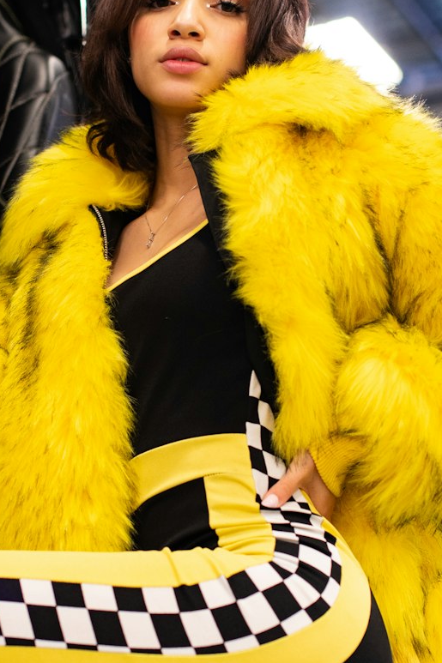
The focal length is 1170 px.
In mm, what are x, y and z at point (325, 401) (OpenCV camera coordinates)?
(115, 78, 1296)

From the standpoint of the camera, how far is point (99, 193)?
1642 mm

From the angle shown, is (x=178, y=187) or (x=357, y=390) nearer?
(x=357, y=390)

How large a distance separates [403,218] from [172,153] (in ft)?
1.42

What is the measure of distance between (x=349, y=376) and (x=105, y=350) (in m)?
0.30

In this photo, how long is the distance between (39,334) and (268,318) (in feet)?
1.05

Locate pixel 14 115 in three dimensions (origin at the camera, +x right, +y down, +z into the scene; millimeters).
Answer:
(-346, -361, 1940)

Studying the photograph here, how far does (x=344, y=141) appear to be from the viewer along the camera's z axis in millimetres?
1426

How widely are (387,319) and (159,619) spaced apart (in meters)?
0.45

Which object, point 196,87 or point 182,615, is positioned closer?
point 182,615

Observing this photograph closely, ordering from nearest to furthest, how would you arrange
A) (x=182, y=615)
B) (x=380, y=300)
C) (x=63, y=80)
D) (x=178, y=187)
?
(x=182, y=615) < (x=380, y=300) < (x=178, y=187) < (x=63, y=80)

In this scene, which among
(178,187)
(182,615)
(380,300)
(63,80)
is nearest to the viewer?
(182,615)

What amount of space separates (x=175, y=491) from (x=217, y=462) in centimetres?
6

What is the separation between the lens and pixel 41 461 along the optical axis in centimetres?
133

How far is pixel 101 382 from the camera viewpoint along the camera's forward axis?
1.37 meters

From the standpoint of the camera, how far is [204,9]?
1583mm

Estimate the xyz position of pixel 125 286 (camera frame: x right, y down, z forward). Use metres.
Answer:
(-0.12, -0.06, 1.46)

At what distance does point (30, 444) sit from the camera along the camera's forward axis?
135 centimetres

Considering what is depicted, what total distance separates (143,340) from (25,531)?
27 centimetres

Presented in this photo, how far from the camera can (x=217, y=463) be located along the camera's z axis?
1284mm

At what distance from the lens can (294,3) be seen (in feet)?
5.31

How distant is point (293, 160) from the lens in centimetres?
141

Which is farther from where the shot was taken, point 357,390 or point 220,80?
point 220,80
